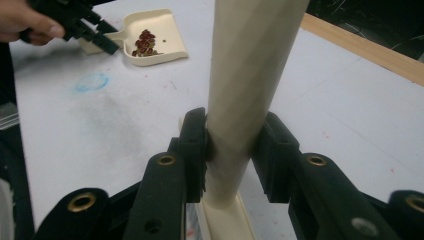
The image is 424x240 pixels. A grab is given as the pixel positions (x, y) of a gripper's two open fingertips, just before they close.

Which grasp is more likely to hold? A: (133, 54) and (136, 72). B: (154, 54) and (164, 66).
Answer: B

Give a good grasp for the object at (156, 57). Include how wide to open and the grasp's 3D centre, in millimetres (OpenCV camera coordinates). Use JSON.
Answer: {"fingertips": [[170, 49], [176, 66]], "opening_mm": 53, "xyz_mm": [-64, -105, 367]}

